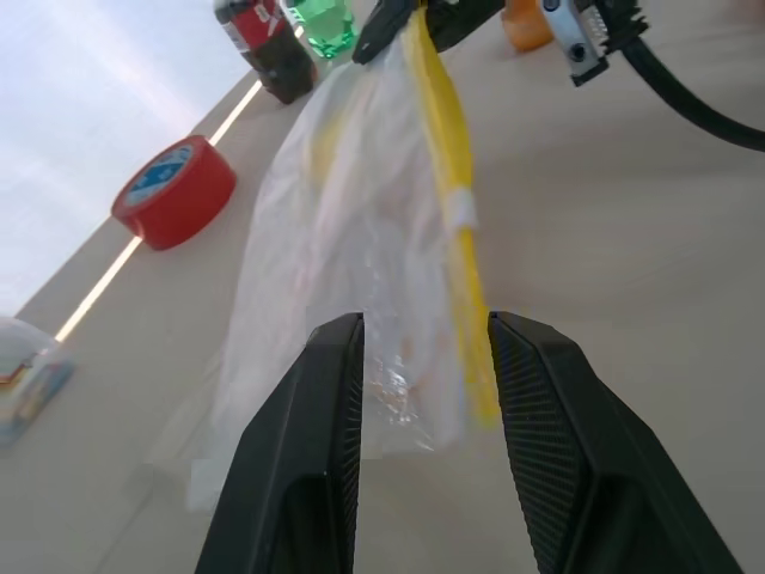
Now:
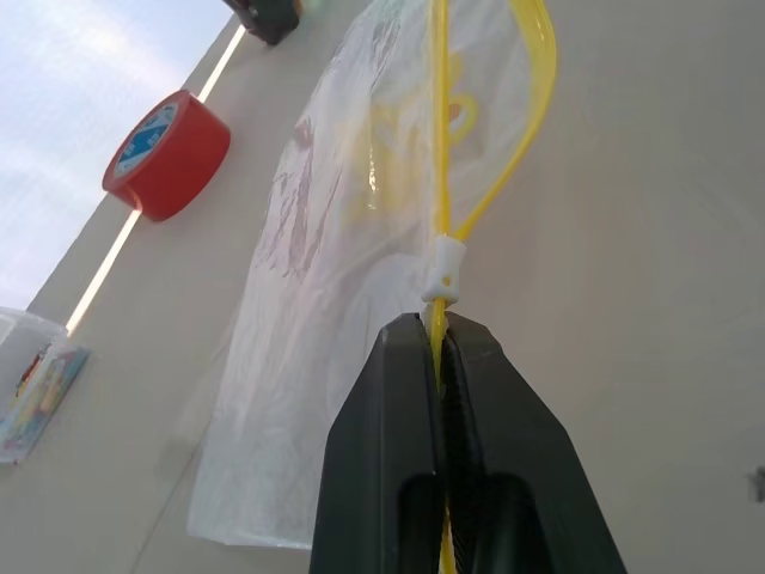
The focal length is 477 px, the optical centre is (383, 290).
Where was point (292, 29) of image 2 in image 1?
[305, 92]
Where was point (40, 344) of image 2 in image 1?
[25, 353]
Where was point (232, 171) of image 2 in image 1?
[234, 213]
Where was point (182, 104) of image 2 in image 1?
[197, 148]
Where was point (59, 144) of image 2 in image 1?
[72, 163]
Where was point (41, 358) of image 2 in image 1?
[25, 366]
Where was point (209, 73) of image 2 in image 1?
[222, 121]
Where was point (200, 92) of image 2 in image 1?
[211, 137]
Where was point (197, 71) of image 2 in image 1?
[214, 114]
